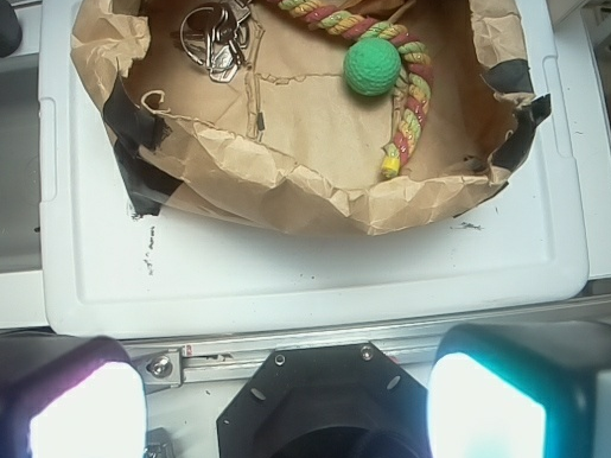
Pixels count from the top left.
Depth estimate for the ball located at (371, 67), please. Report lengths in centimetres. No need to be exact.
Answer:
29 centimetres
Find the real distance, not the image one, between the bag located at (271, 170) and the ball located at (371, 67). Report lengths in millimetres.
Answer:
145 millimetres
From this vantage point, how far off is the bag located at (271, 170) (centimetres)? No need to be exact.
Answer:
20 centimetres
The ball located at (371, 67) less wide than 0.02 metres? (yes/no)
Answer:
No
